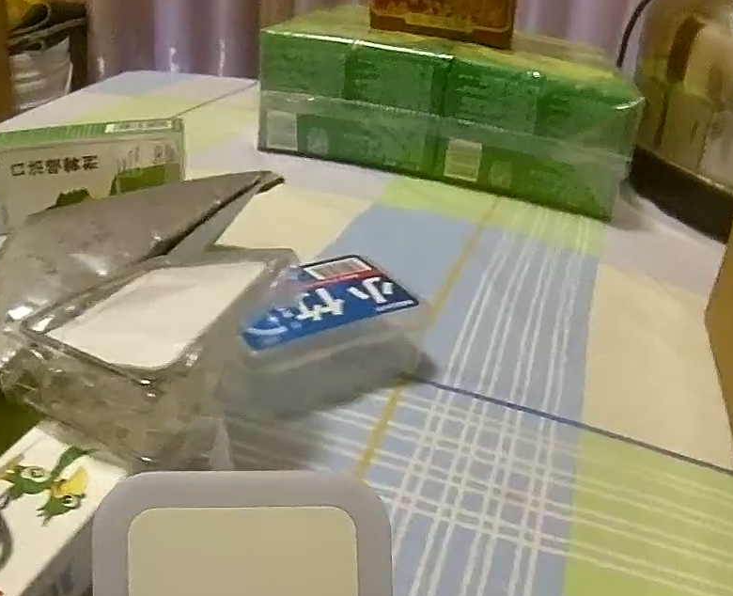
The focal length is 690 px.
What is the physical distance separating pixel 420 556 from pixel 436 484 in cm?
3.3

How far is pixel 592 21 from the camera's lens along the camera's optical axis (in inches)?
50.81

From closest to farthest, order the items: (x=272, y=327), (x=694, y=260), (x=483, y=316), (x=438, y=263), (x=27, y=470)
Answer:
(x=27, y=470) → (x=272, y=327) → (x=483, y=316) → (x=438, y=263) → (x=694, y=260)

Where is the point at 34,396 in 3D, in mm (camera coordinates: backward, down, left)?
(-185, 26, 95)

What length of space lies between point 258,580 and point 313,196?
1.115ft

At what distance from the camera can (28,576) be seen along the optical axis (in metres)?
0.140

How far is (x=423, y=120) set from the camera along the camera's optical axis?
0.463m

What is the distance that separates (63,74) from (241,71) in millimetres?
389

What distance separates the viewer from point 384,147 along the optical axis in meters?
0.478

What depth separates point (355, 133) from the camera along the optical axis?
0.479 m

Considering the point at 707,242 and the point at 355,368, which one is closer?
the point at 355,368

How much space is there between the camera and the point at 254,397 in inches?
9.57

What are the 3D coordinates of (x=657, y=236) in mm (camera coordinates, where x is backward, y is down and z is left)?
(-461, -50, -201)

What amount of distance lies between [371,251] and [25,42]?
1.230m

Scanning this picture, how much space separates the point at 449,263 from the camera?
1.221 feet

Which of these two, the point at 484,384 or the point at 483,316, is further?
the point at 483,316

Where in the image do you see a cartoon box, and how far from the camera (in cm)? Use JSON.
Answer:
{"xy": [22, 538], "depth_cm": 15.0}

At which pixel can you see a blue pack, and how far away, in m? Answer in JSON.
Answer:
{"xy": [332, 317], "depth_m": 0.254}

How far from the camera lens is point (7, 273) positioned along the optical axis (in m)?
0.236

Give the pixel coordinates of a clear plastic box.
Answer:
(144,359)
